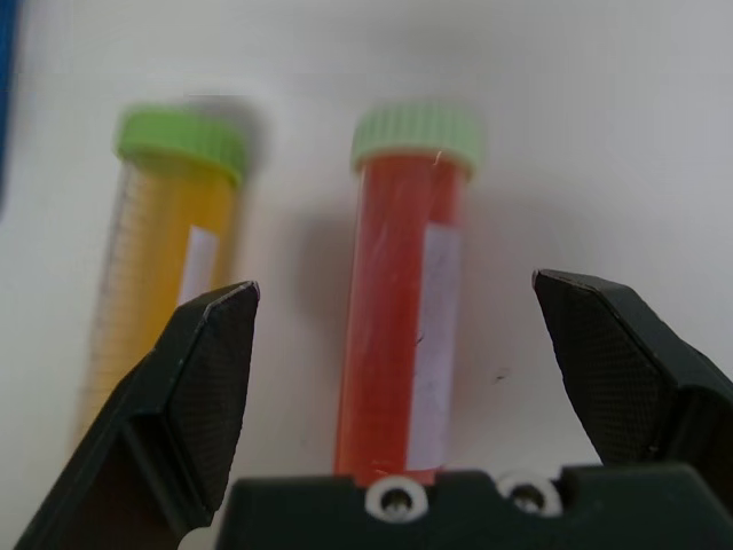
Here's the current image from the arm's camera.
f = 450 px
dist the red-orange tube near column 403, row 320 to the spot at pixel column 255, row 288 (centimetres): 3.5
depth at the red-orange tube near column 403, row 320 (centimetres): 10.9
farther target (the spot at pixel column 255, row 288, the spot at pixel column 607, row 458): spot at pixel column 255, row 288
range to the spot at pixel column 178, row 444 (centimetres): 6.4
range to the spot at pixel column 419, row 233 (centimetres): 11.1
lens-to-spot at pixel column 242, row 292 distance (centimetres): 9.5
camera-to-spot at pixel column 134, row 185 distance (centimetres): 12.7
